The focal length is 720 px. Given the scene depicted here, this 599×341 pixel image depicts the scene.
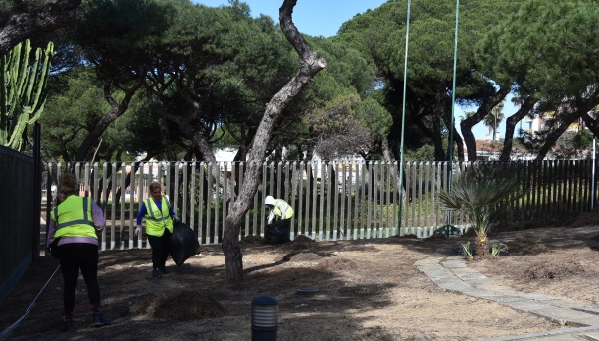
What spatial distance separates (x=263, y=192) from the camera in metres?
16.3

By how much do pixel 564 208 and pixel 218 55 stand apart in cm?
1127

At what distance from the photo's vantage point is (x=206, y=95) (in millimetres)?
24917

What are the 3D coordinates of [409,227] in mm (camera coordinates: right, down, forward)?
(2777, 1427, 18306)

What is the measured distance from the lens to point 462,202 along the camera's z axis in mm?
12385

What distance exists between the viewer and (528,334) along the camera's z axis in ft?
21.1

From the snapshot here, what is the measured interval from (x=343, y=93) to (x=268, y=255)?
59.5 ft

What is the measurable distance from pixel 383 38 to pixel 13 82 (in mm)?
22377

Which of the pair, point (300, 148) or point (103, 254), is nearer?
point (103, 254)

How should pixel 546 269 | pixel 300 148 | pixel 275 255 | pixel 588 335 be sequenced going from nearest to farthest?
pixel 588 335, pixel 546 269, pixel 275 255, pixel 300 148

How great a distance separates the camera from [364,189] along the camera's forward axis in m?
17.5

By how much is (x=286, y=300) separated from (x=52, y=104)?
2928 cm

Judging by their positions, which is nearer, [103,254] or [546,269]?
[546,269]

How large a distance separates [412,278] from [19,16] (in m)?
7.63

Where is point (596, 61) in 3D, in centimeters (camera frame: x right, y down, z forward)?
(601, -221, 1483)

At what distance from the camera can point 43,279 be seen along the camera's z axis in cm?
1121

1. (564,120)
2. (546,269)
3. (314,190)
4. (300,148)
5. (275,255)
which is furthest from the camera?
(300,148)

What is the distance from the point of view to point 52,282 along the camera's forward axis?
1091 centimetres

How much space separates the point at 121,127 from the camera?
109 ft

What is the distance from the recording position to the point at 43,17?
12.1m

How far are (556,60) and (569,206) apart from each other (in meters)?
6.99

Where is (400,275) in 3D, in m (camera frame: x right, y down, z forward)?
(1.50, 1.56, 10.76)

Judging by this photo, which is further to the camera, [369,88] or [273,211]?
[369,88]
